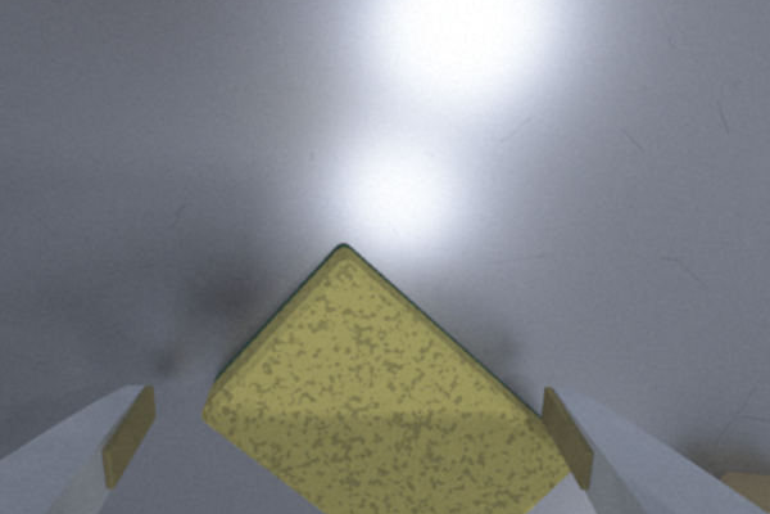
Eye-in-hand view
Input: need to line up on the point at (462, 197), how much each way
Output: 3.3 cm right / 5.4 cm up.
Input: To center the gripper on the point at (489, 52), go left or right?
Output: Right.
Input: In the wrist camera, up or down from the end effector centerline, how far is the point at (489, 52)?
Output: 9.3 cm up.
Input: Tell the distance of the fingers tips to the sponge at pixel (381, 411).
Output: 1.3 cm.
